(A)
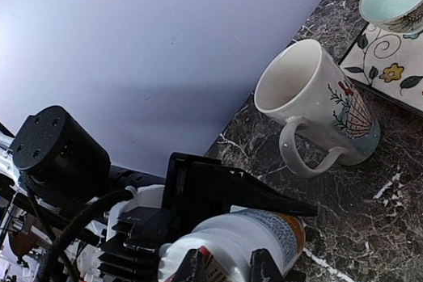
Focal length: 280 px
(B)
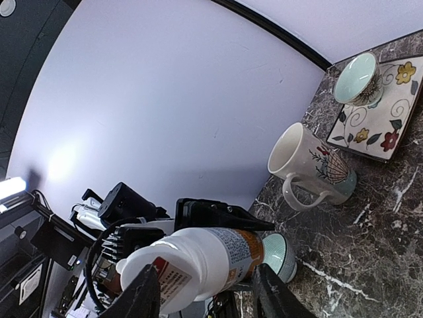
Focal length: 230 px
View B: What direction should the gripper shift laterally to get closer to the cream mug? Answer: Right.
